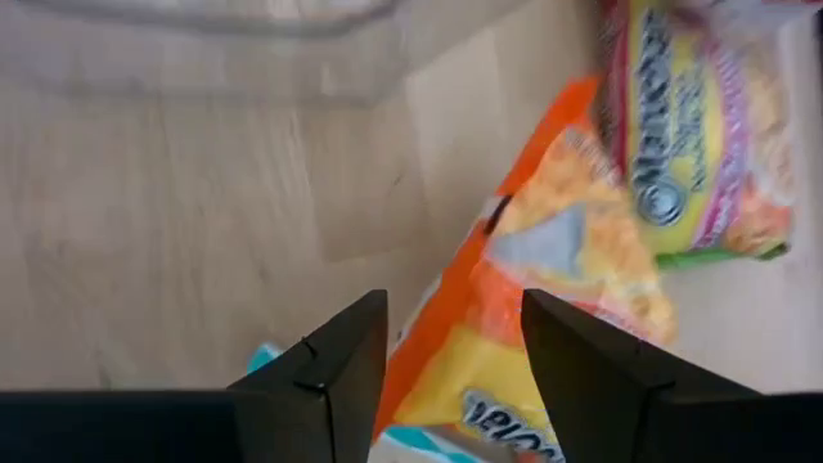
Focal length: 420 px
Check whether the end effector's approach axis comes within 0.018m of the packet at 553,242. No.
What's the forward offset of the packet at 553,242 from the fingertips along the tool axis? The approach-axis offset between the TCP and the packet at 553,242 is 1.1in.
